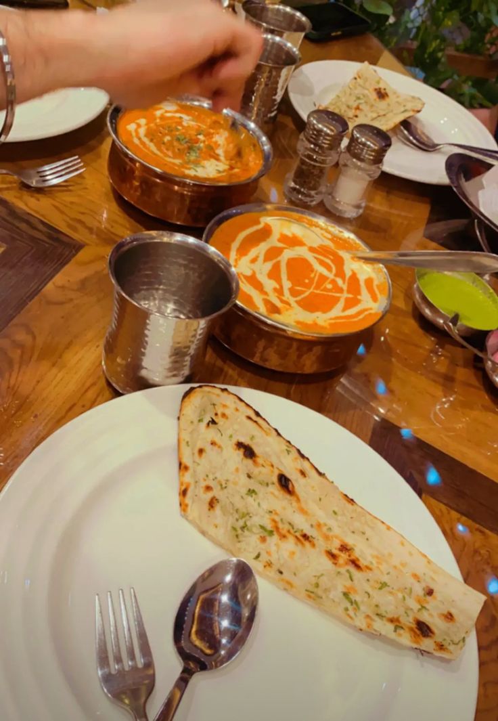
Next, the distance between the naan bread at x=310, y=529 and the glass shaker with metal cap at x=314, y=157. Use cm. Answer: 35.0 cm
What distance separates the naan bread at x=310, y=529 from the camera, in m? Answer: 0.566 m
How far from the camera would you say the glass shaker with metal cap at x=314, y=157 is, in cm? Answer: 78.7 cm
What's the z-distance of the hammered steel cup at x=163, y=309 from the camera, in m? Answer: 0.644 m
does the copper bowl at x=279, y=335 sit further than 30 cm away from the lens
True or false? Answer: true
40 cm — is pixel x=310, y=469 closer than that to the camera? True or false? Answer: false
